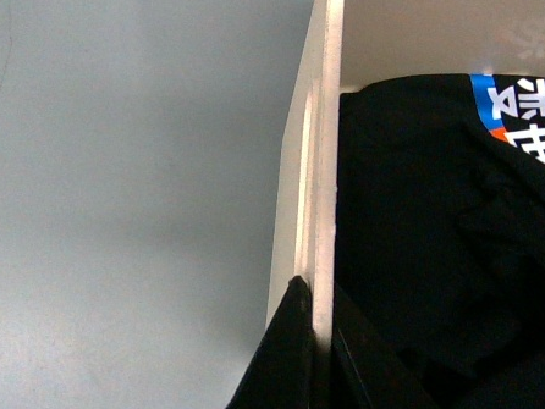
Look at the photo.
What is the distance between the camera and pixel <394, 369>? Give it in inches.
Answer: 2.9 in
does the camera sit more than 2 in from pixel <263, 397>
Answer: Yes
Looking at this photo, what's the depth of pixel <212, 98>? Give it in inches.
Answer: 14.1 in
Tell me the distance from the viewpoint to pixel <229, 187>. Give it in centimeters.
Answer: 34.5 cm
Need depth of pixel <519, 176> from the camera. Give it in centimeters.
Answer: 29.4 cm
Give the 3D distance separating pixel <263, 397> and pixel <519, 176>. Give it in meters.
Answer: 0.276 m
